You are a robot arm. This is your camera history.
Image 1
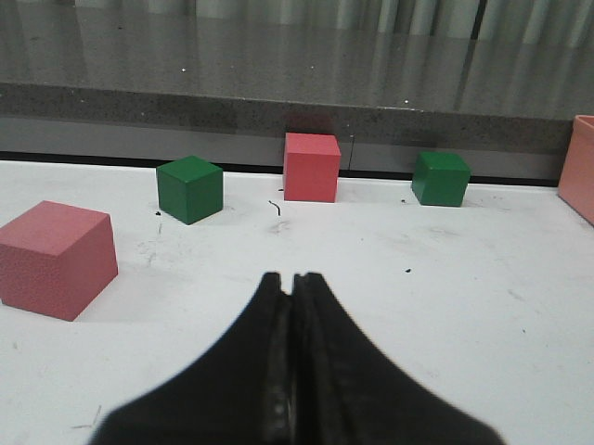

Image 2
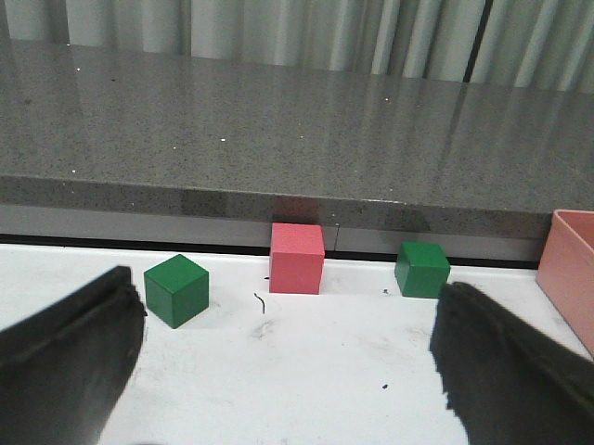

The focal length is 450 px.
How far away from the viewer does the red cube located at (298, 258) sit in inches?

about 20.0 inches

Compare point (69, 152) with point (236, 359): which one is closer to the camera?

point (236, 359)

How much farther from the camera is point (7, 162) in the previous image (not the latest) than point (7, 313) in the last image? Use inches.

3.1 inches

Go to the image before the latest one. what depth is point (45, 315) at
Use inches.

about 13.2 inches

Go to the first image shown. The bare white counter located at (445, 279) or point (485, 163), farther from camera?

point (485, 163)

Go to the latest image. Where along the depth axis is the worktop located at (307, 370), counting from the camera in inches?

about 17.5 inches

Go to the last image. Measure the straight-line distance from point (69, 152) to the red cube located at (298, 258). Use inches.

about 13.0 inches

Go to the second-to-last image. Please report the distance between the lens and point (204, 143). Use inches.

about 22.1 inches

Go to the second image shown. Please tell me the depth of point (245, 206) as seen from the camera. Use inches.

about 21.9 inches

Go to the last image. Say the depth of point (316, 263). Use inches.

about 20.2 inches

